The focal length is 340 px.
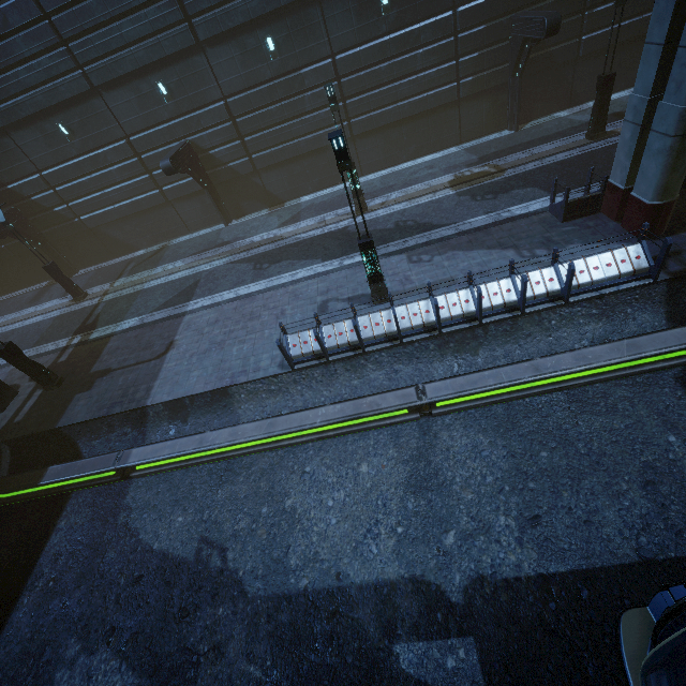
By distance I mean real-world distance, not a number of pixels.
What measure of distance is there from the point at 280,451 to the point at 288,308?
18.8ft

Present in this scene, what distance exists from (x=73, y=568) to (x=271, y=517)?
612 cm

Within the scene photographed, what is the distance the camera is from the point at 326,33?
16.6 metres

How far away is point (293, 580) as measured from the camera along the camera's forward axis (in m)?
7.99

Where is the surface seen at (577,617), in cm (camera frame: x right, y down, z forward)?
(426, 500, 624)

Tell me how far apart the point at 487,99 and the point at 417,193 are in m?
7.23

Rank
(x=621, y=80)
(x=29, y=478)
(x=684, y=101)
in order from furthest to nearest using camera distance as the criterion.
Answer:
1. (x=621, y=80)
2. (x=29, y=478)
3. (x=684, y=101)

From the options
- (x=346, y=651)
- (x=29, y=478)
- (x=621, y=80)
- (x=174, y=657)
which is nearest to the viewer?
(x=346, y=651)

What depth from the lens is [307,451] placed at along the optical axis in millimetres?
10234

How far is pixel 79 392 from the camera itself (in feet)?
45.6

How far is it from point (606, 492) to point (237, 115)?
73.0 ft

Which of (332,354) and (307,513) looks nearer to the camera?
(307,513)

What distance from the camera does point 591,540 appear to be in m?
6.93

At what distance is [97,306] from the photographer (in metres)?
19.3

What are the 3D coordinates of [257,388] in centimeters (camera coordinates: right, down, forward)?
(-287, 154, 1157)

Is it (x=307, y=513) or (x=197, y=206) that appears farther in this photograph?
(x=197, y=206)

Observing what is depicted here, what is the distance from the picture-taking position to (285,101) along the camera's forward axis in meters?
18.2

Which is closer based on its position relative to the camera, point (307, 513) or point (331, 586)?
point (331, 586)

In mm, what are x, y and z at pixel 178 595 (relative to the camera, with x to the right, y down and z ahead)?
(-4074, 6250, 8492)

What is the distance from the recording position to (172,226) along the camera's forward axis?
22.8m

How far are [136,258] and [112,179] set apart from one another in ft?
15.6

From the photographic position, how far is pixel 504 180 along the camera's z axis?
15.8 metres

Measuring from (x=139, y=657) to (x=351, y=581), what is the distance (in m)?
5.16
